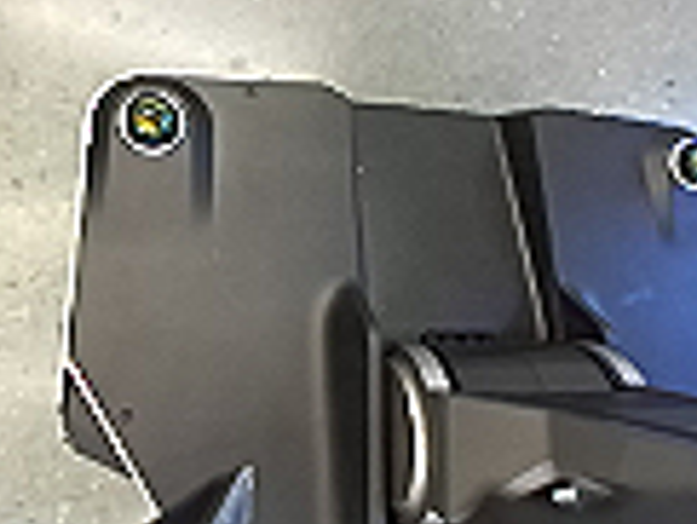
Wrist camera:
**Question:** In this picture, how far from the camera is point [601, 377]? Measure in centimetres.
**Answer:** 39.1

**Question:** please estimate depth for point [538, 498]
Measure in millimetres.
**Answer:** 271

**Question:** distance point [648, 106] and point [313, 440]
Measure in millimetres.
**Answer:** 906

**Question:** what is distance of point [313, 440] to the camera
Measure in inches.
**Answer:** 15.4

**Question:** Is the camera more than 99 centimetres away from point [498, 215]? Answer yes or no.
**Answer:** no

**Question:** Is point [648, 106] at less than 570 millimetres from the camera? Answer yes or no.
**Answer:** no

